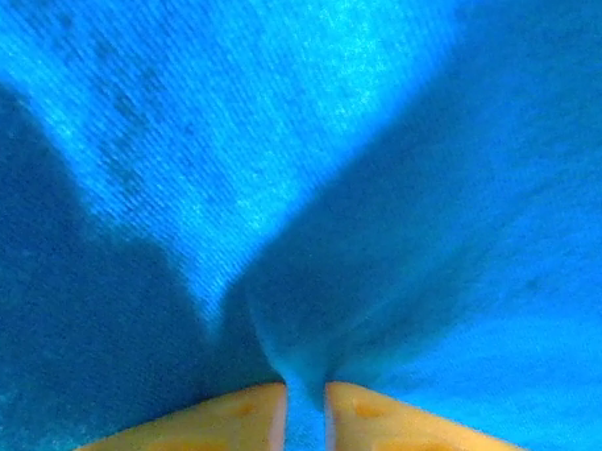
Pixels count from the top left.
Question: How much lateral travel brings the tool tip in line with the blue cloth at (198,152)? Use a full sentence.
Answer: The side-to-side move that centers the gripper on the blue cloth is 1.3 cm to the left.

Question: wrist cam: the blue cloth above or below the jaws' center line, how far
Use a full sentence.
Answer: In the gripper frame, the vertical correction needed to align with the blue cloth is 5.2 cm up.

